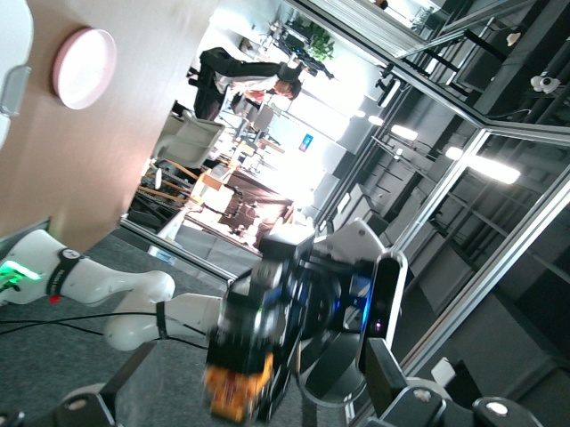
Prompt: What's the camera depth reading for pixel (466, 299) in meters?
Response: 0.960 metres

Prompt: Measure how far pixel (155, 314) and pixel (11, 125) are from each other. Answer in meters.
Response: 0.481 metres

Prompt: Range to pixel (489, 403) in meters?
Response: 0.099 metres

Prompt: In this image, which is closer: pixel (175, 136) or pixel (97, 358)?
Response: pixel (97, 358)

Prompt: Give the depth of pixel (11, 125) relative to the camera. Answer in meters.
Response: 0.659 metres

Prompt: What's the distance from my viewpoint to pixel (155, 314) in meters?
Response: 0.796 metres

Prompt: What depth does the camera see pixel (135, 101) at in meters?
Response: 1.118 metres

